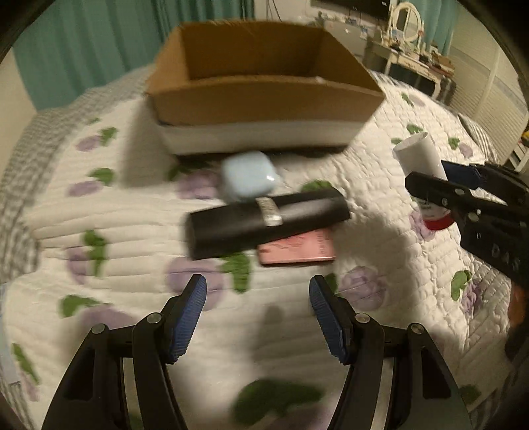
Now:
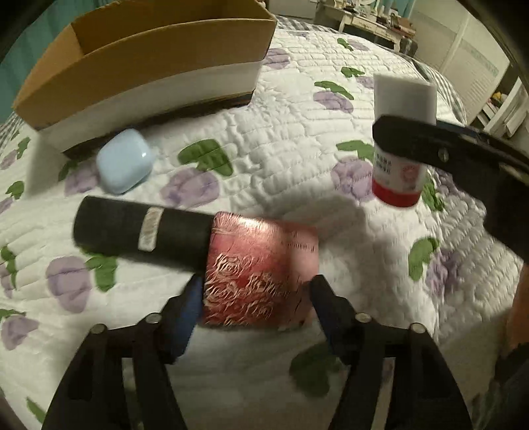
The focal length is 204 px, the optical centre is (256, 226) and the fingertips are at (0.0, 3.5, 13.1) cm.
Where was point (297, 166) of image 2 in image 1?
[388, 210]
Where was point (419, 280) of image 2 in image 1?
[457, 300]
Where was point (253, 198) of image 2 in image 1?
[358, 232]
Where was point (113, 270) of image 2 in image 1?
[247, 275]
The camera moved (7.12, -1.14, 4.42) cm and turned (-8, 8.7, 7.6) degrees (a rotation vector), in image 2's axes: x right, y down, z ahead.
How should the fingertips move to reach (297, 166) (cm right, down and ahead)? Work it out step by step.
Match in image 1: (388, 210)
Lens distortion: too large to triangulate
Depth by eye ≈ 15.1 cm
Right of the camera ≈ 3.2 cm
Down from the camera ≈ -4.7 cm
Offset = (right, down, depth) - fingertips = (3.2, -4.7, 15.1) - (0.0, 3.5, 13.1) = (3.2, -8.2, 2.0) cm
Between the fingers? no
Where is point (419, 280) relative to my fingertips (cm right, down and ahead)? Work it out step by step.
Match in image 1: (457, 300)
Lens distortion: too large to triangulate
Depth by eye ≈ 12.3 cm
Right of the camera ≈ 13.2 cm
Down from the camera ≈ 4.3 cm
Offset = (right, down, depth) - fingertips = (13.2, 4.3, 12.3) - (0.0, 3.5, 13.1) = (13.2, 0.8, -0.8) cm
Between the fingers? no
